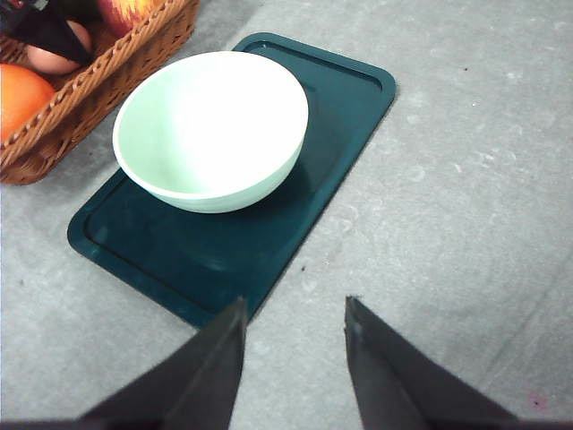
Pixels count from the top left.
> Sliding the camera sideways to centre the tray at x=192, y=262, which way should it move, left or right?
left
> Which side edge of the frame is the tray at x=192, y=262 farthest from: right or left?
right
